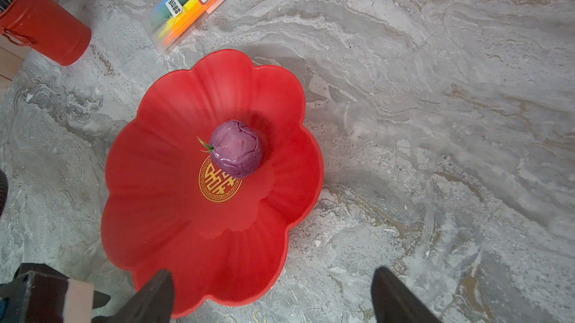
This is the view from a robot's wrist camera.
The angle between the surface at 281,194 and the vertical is 55°.
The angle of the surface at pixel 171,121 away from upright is 43°.
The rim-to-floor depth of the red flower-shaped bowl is 5.0 cm.
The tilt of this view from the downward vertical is 22°.
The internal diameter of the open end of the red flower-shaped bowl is 23.3 cm.
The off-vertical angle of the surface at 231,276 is 45°.
